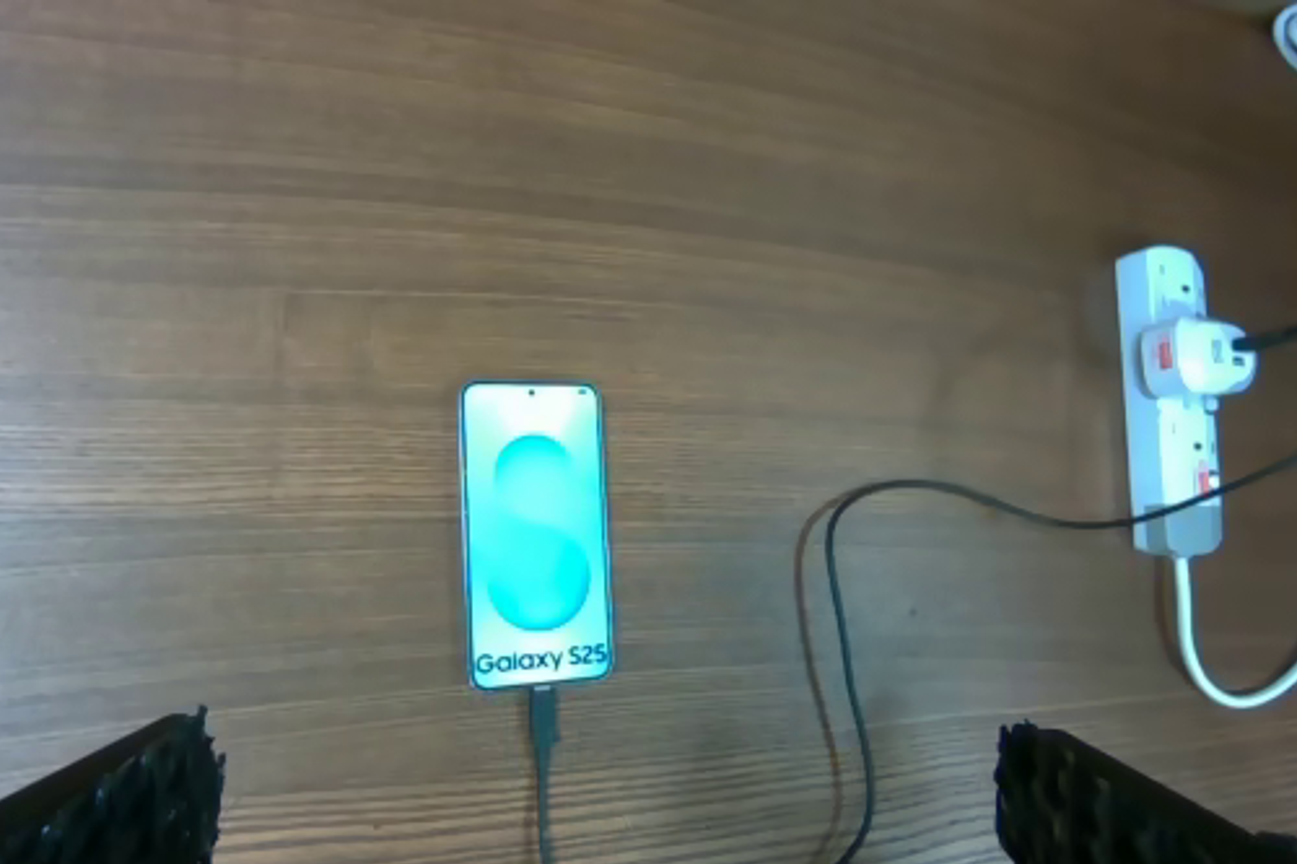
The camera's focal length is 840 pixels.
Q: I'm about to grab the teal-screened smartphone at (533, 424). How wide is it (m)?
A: 0.071 metres.
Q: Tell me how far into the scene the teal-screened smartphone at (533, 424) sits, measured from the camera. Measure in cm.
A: 41.2 centimetres.
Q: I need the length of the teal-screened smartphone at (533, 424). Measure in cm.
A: 14.4 centimetres.
